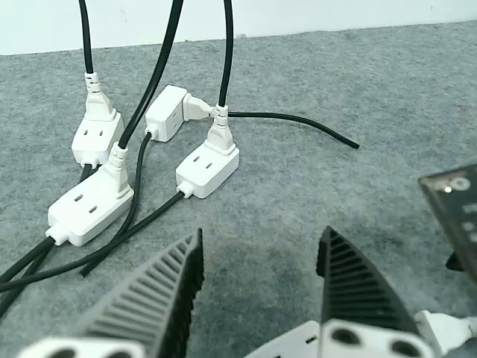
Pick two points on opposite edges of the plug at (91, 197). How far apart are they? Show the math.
True span ≈ 2.9 cm
Endpoints: (78, 184), (114, 220)
Span in the image = sqrt((114 - 78)^2 + (220 - 184)^2) = 51 px
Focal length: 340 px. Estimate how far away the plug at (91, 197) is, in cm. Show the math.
Depth = focal length * true span / span in the image = 340 * 2.9 / 51 = 19.3 cm
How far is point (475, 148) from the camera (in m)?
0.260
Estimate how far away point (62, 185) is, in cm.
20.9
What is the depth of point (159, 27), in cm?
33.2
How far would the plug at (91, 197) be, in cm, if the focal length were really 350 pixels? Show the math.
Depth = focal length * true span / span in the image = 350 * 2.9 / 51 = 19.9 cm
